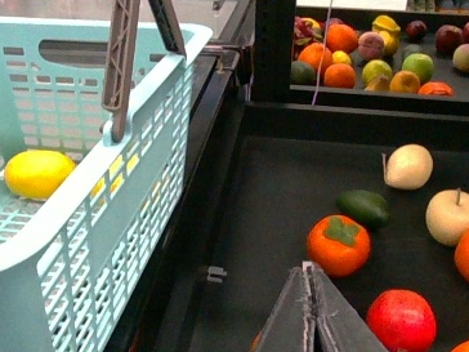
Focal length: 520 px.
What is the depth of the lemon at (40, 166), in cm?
55.4
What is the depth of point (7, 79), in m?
0.57
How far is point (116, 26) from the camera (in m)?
0.30
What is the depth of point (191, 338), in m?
0.60
